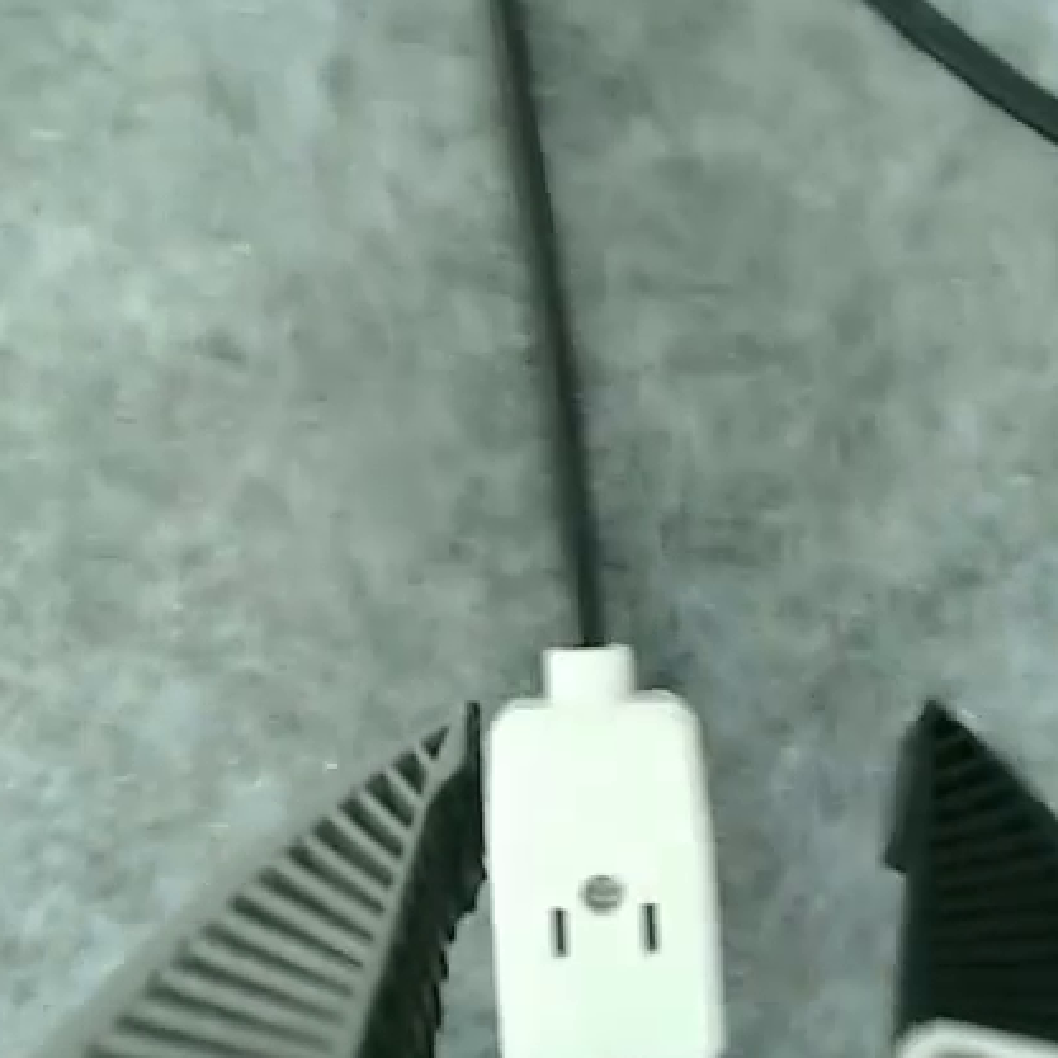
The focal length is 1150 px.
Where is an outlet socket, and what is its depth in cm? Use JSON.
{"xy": [605, 914], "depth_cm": 12.1}
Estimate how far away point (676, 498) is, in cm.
14.8
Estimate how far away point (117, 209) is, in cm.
14.2
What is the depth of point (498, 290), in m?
0.142
